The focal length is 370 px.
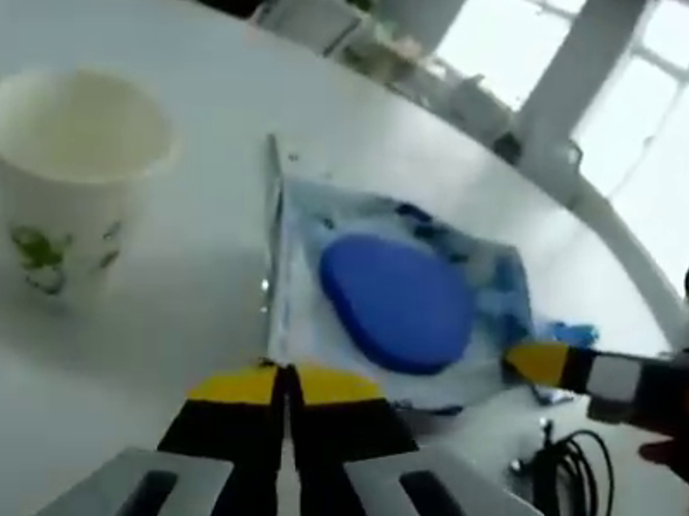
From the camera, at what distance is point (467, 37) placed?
3473mm

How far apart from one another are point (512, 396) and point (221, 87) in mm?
403

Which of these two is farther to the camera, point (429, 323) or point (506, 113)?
point (506, 113)

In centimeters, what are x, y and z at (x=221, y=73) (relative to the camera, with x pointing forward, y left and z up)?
(37.6, 14.1, 21.8)

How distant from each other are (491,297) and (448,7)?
490.3cm

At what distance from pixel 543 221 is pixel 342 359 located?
2.653 feet

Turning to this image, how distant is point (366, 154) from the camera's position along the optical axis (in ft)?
1.386

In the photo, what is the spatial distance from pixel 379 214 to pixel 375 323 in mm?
77

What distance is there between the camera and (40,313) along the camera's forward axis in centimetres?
10.9

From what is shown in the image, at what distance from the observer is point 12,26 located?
0.675ft

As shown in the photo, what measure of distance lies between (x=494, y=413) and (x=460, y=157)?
60.3 cm

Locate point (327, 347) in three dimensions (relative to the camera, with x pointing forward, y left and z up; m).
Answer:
(0.154, 0.007, -0.039)

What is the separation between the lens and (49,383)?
0.316ft

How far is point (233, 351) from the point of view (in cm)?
15.8

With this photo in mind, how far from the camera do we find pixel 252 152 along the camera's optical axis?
0.285 meters

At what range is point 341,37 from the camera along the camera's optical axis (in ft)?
4.458

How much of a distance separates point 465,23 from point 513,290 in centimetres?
446.2

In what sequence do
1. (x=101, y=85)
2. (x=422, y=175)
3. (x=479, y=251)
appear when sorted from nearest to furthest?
(x=101, y=85)
(x=479, y=251)
(x=422, y=175)

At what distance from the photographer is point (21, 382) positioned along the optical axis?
0.290 feet

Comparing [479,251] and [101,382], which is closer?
[101,382]

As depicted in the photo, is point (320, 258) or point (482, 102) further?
point (482, 102)

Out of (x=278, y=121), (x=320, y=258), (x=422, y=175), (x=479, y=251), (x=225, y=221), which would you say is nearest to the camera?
(x=320, y=258)

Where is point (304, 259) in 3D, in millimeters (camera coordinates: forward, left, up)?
(176, 19, -1)
